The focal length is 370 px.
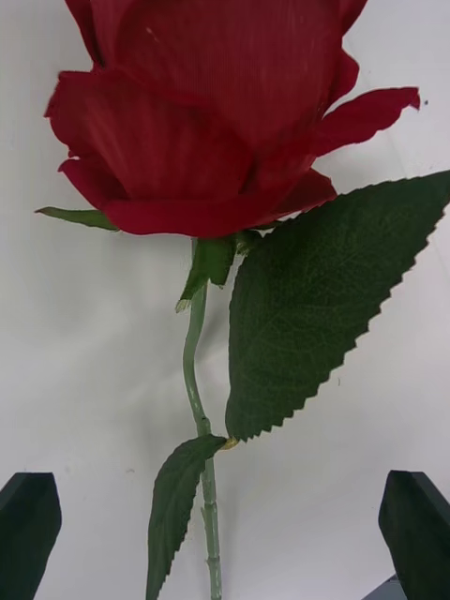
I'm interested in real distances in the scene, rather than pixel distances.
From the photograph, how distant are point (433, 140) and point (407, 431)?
0.15 meters

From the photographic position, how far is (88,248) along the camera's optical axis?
13.4 centimetres

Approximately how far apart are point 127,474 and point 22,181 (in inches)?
5.05

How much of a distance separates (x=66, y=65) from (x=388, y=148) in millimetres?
123

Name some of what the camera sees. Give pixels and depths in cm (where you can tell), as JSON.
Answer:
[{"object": "bloom", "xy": [215, 113]}, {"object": "stem", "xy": [190, 375], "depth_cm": 15.7}]

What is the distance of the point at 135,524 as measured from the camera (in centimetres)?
17.3

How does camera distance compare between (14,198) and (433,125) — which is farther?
(433,125)

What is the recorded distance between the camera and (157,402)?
0.517 ft

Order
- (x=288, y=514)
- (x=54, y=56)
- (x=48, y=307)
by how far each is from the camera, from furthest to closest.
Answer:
(x=288, y=514) → (x=48, y=307) → (x=54, y=56)

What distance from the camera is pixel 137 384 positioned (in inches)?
6.03

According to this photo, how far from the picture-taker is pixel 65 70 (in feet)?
0.38

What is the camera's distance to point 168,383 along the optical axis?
15.6cm

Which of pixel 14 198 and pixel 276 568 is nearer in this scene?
pixel 14 198

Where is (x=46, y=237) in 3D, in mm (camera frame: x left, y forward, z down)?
(62, 129, -22)

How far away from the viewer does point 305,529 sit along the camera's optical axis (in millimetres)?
201

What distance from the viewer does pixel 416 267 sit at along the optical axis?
0.17m

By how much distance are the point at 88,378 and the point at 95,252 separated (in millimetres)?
51

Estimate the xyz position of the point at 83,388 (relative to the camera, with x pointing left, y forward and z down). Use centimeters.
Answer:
(5.6, 14.8, 3.6)
